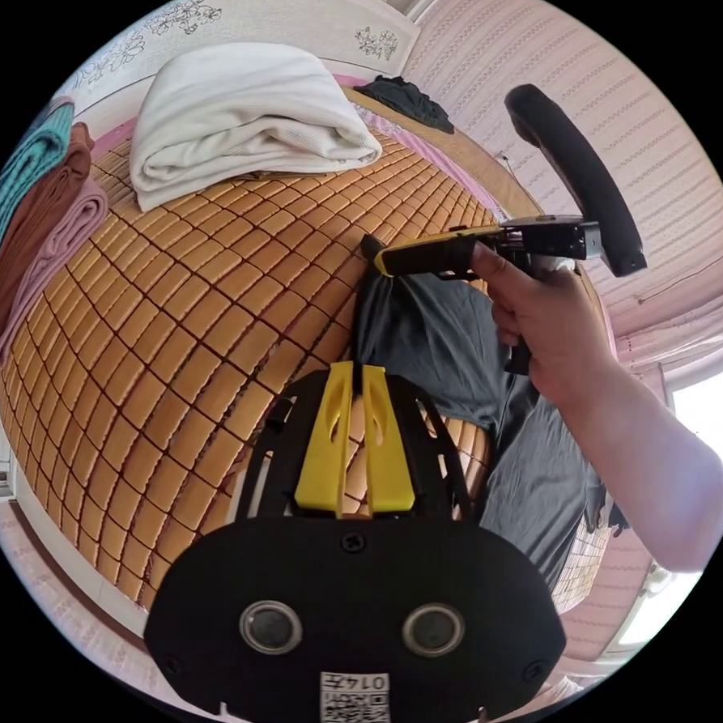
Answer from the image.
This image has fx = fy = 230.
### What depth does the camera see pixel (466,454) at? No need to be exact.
212 mm from the camera.

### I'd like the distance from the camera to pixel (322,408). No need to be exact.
91 mm from the camera.

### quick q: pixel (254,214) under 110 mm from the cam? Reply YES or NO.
NO

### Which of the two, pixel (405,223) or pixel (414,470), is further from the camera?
It would be pixel (405,223).

